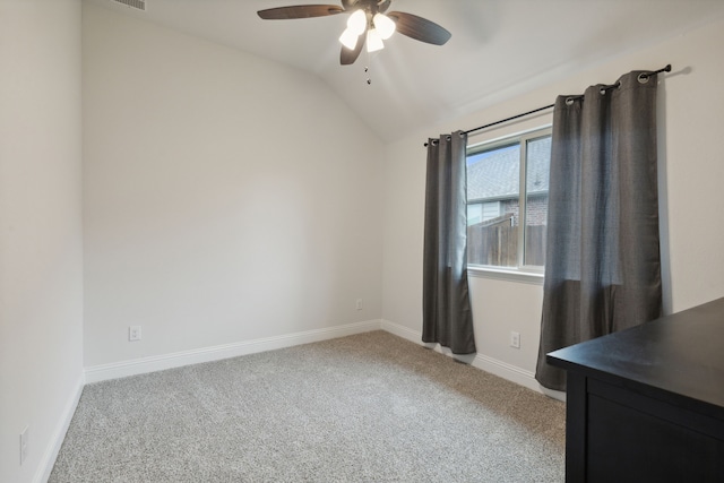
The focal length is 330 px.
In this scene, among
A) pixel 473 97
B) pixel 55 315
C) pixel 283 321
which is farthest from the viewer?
pixel 283 321

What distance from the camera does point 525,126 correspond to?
2.51 m

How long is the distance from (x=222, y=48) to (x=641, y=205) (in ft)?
11.0

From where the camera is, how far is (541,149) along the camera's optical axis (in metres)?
2.50

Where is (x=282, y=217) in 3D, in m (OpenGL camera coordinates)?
(-0.79, 0.23, -3.31)

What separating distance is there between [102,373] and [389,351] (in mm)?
2333

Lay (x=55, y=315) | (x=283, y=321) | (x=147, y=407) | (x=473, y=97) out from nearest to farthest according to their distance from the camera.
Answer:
(x=55, y=315)
(x=147, y=407)
(x=473, y=97)
(x=283, y=321)

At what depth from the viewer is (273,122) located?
3.24 metres

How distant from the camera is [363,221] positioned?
3834 mm

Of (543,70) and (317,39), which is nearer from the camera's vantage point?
(543,70)

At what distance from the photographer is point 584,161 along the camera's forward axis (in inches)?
81.0

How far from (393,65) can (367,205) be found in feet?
4.86

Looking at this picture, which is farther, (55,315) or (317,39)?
(317,39)

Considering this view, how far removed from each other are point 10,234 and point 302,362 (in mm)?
2169

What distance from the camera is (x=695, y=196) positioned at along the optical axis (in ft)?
5.65

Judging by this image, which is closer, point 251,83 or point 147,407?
point 147,407

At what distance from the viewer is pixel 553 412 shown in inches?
83.0

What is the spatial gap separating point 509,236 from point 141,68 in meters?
3.22

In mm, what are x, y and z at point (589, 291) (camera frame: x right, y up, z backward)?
(1373, -300, -2016)

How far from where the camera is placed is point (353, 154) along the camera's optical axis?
375cm

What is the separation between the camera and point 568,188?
2.20m

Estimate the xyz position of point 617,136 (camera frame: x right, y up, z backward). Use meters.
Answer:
(1.48, 0.61, -1.94)

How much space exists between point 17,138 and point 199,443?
5.28ft
